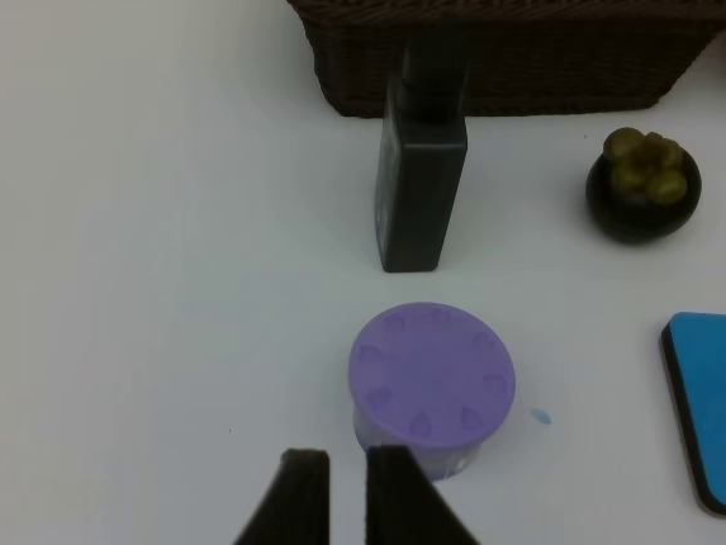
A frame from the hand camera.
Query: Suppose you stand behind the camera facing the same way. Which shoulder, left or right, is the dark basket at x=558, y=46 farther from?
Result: left
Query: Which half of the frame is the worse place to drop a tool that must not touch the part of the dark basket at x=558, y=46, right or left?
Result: right
